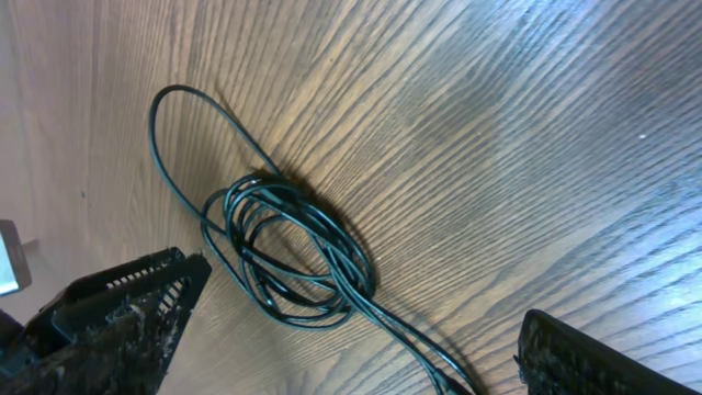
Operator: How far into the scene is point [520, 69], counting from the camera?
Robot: 156 millimeters
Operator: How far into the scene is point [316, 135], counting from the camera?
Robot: 234 millimeters
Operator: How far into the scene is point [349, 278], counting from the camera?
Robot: 259 millimeters
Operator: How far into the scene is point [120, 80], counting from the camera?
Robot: 340 millimeters
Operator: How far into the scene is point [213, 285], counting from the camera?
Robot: 404 millimeters
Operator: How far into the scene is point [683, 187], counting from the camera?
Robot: 142 millimeters
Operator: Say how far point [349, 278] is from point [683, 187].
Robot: 189 millimeters
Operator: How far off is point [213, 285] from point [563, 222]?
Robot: 358 millimeters
